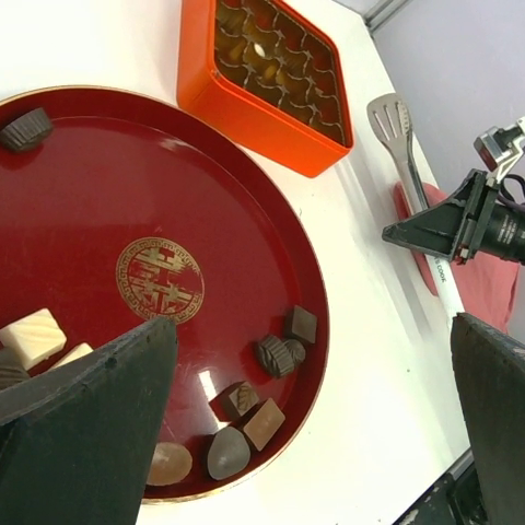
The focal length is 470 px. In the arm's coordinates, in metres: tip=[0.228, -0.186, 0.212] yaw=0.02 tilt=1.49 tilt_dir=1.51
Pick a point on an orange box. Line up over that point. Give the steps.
Orange box: at (260, 76)
Where the gripper would land: (85, 437)
Gap right in the picture: about 0.070 m
Gap up in the picture: about 0.361 m
Picture right, in the arm's axes = (cos(yaw), sin(yaw)) = (cos(0.02), sin(0.02)) = (1.000, 0.020)
Picture up, in the arm's axes = (-sin(yaw), cos(yaw)) = (-0.020, 1.000)
Move = gap right * picture right + gap up * picture up = 0.070 * (1.000, 0.020) + 0.361 * (-0.020, 1.000) = (0.063, 0.362) m
New position = tip + move = (0.228, -0.186) + (0.063, 0.362) = (0.291, 0.176) m
Distance to move = sqrt(0.063^2 + 0.362^2) = 0.367 m
Lined up before the move (within 0.02 m)? 0.367 >= 0.02, so no
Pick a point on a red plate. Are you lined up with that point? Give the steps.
Red plate: at (128, 224)
Where the gripper would land: (85, 437)
Gap right in the picture: about -0.008 m (measured parallel to the ground, though from here the point appears right of the landing spot)
Gap up in the picture: about 0.149 m
Picture right, in the arm's axes = (cos(yaw), sin(yaw)) = (cos(0.02), sin(0.02)) = (1.000, 0.020)
Picture up, in the arm's axes = (-sin(yaw), cos(yaw)) = (-0.020, 1.000)
Move = gap right * picture right + gap up * picture up = -0.008 * (1.000, 0.020) + 0.149 * (-0.020, 1.000) = (-0.011, 0.149) m
New position = tip + move = (0.228, -0.186) + (-0.011, 0.149) = (0.217, -0.037) m
Distance to move = sqrt((-0.011)^2 + 0.149^2) = 0.149 m
Lined up (within 0.02 m)? 0.149 >= 0.02, so no
